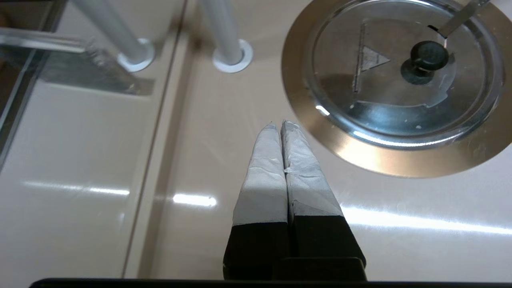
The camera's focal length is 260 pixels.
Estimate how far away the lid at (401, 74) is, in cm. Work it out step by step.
Actual size: about 24.2 cm
Edges: (304, 74), (502, 74)
Size in pixels = 502 - 304 = 198 px
Distance = focal length * actual size / size in pixels = 260 * 24.2 / 198 = 31.8 cm
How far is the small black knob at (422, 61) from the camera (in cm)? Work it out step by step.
Actual size: about 3.8 cm
Edges: (411, 50), (433, 72)
Size in pixels = sqrt((433 - 411)^2 + (72 - 50)^2) = 31 px
Distance = focal length * actual size / size in pixels = 260 * 3.8 / 31 = 31.9 cm
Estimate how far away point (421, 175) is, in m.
0.30
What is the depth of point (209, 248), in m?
0.30
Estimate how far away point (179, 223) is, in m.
0.31
